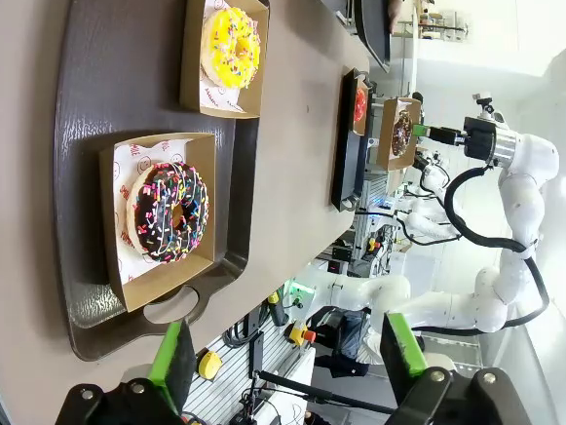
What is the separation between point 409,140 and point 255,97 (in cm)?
36.8

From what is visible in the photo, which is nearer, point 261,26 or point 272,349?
point 261,26

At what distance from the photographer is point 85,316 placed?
27.0 centimetres

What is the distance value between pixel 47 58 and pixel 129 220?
151mm

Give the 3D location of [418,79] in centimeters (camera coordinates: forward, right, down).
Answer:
(445.2, 189.5, -186.0)

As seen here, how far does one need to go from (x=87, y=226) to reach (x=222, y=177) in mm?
203

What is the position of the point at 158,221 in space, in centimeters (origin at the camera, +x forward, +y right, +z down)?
(28.5, -10.5, 0.8)

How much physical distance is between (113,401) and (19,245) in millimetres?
191

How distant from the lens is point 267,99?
1.688 feet

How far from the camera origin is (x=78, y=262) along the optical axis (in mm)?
259

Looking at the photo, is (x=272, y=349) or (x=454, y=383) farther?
(x=272, y=349)

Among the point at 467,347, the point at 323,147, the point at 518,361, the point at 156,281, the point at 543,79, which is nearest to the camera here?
the point at 156,281

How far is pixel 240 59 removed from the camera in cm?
36.2

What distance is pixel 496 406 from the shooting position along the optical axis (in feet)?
0.242

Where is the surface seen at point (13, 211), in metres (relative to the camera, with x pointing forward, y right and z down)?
(0.199, -0.191, -0.001)

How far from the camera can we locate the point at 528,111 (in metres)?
4.048

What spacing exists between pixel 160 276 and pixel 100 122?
161mm

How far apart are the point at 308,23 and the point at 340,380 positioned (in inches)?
133.34

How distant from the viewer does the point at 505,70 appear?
145.87 inches

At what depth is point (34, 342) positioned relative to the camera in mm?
222

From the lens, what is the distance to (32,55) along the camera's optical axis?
0.611 feet

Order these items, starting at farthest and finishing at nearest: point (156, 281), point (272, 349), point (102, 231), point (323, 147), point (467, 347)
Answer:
point (467, 347) → point (272, 349) → point (323, 147) → point (156, 281) → point (102, 231)

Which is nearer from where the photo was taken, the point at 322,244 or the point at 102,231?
the point at 102,231
